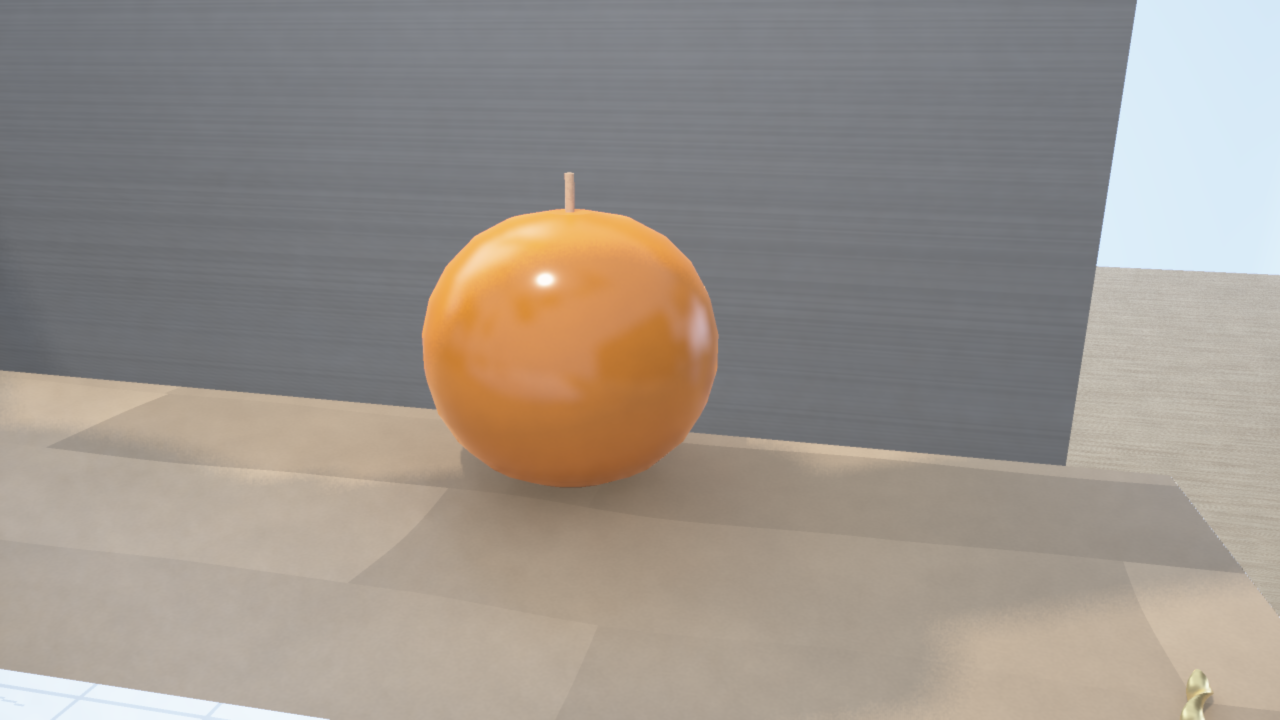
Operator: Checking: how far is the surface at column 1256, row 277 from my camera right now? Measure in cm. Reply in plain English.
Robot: Roughly 392.8 cm.
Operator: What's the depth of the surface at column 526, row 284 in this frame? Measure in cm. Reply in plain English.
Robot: 22.2 cm.
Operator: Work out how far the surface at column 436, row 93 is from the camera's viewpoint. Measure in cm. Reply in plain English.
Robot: It's roughly 45.7 cm from the lens.
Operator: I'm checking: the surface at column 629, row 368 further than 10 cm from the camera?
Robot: Yes
